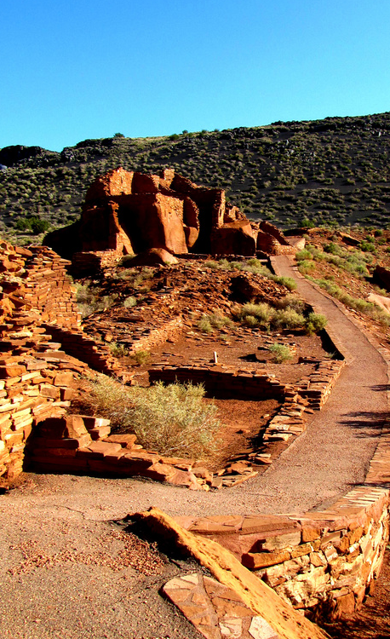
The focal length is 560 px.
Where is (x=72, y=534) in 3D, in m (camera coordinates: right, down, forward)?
(-0.91, 1.60, 4.16)

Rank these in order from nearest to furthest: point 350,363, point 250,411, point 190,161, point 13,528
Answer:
1. point 13,528
2. point 250,411
3. point 350,363
4. point 190,161

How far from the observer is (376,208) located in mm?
48563

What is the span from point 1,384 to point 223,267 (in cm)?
1551

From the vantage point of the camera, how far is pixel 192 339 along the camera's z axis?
15.6 meters

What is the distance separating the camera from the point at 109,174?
2736cm

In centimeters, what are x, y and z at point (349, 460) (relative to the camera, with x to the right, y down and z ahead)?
(194, 177, 695)

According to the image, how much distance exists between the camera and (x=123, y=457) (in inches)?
245

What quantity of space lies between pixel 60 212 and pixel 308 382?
125 feet

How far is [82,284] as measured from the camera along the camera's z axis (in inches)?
817

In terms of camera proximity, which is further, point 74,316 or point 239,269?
point 239,269

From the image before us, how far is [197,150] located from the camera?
68.3 metres

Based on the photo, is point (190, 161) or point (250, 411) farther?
point (190, 161)

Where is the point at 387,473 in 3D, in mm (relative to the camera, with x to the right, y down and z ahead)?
(2205, 1764, 6334)

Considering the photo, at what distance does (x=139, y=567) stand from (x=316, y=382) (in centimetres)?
792

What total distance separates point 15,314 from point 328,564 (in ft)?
20.1

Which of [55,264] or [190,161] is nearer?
[55,264]

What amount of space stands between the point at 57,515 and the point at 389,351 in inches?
510

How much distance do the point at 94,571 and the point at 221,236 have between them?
23.8m

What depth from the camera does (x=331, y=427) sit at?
8.58 meters

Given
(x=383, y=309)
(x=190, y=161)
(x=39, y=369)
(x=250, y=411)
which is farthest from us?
(x=190, y=161)

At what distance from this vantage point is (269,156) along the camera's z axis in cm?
6482

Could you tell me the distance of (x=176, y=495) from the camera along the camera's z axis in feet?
18.3
